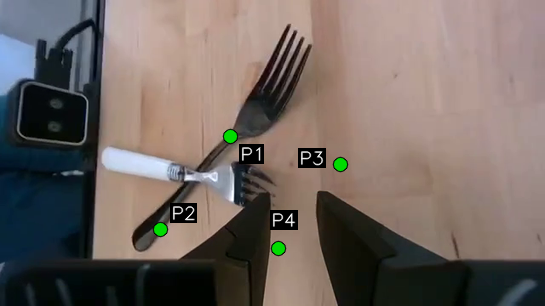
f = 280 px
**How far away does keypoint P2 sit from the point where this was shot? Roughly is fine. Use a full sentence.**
The camera is separated from keypoint P2 by 182 mm.

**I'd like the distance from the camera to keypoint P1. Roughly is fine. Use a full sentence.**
Looking through the camera, keypoint P1 is about 160 mm away.

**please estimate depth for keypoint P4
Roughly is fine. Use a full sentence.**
From where the picture was taken, keypoint P4 is about 139 mm away.

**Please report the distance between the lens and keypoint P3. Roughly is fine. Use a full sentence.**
The camera is separated from keypoint P3 by 129 mm.

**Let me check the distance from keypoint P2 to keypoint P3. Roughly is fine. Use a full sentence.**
The estimated distance from keypoint P3 to keypoint P2 is 126 mm.

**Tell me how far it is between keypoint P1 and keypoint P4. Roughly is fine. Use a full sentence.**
As the crow flies, keypoint P1 to keypoint P4 is 67 mm.

